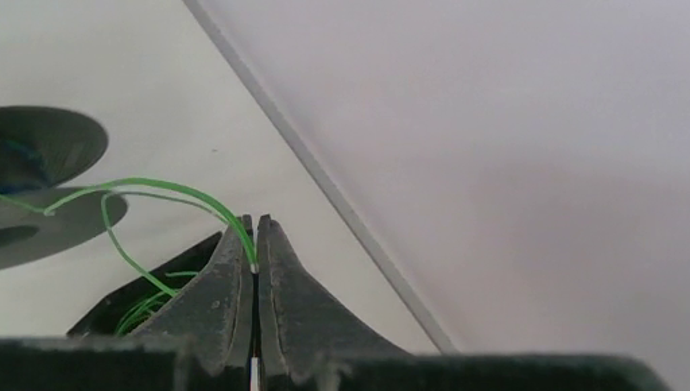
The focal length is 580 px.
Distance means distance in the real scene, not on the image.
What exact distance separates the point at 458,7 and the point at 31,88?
1.699ft

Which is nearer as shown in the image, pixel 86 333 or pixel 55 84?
pixel 86 333

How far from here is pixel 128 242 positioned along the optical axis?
64.9 centimetres

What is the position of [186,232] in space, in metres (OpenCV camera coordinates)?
(-0.192, 0.045, 0.687)

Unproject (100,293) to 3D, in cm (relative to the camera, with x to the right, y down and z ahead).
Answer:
(-26.6, 10.7, 60.7)

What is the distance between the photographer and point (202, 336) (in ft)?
0.251

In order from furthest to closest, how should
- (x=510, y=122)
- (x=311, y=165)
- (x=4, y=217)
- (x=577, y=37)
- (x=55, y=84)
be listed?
(x=311, y=165) > (x=55, y=84) > (x=510, y=122) > (x=577, y=37) > (x=4, y=217)

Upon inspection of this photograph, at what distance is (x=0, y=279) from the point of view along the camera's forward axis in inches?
22.35

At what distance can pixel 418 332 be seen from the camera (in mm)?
765

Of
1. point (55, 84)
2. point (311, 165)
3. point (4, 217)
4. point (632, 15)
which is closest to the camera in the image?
point (4, 217)

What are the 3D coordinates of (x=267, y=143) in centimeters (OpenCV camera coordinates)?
(-11.0, -7.3, 80.2)

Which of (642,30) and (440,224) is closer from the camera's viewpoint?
(642,30)

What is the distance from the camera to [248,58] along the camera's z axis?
0.851 metres

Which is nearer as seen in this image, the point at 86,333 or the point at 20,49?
the point at 86,333

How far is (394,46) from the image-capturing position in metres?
0.655

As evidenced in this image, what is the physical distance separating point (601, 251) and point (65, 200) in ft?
1.579

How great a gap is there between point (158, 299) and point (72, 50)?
1.251 feet

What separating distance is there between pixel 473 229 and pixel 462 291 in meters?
0.093

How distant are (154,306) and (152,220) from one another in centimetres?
12.9

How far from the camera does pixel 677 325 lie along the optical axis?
0.566 meters

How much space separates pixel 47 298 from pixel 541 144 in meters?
0.522

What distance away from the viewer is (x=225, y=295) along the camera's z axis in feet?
0.301

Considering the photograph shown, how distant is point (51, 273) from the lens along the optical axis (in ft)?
1.950
